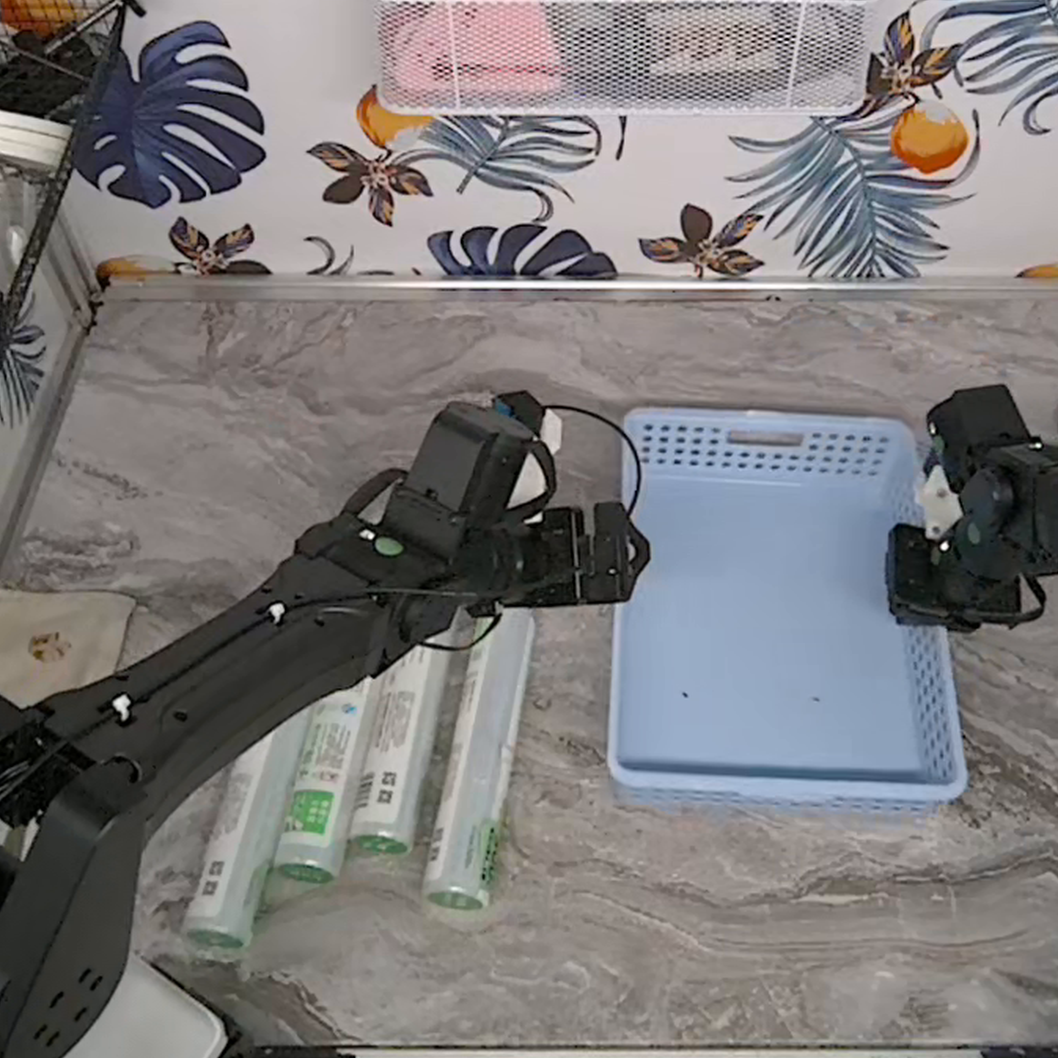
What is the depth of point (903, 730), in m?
0.936
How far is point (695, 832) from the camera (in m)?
0.881
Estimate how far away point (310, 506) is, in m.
1.072
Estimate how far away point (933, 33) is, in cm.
104.0
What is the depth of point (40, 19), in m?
0.981
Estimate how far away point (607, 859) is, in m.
0.872
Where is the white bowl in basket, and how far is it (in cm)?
(13, 132), 81.4 cm
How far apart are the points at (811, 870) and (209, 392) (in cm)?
70.4
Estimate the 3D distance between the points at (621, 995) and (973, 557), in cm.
39.1
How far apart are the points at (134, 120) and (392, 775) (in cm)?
66.7
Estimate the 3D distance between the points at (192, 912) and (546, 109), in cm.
74.8
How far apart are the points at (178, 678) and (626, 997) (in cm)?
45.8
